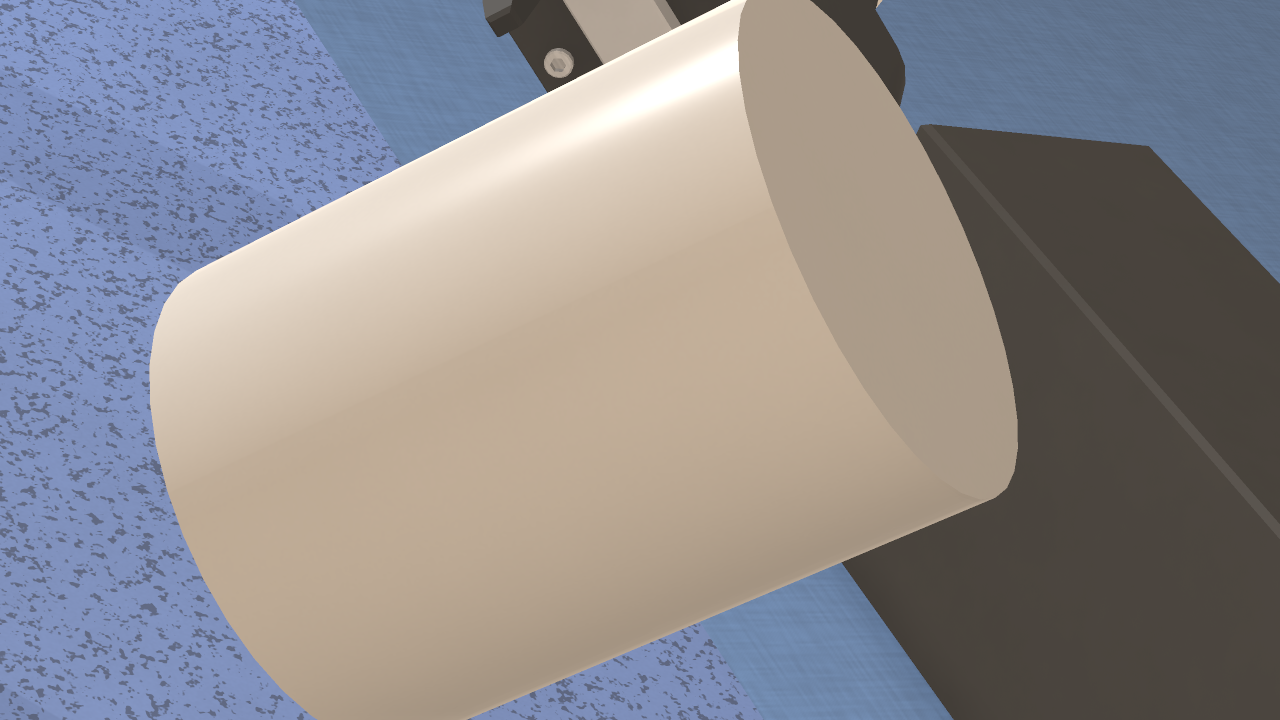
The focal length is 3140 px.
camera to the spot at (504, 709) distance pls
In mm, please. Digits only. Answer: 551
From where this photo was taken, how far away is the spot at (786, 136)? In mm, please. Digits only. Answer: 408
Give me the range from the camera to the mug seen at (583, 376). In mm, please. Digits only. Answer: 404
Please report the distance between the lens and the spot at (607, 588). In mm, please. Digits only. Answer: 419
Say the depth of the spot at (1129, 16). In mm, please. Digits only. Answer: 3174
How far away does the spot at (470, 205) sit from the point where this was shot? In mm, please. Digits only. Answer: 417
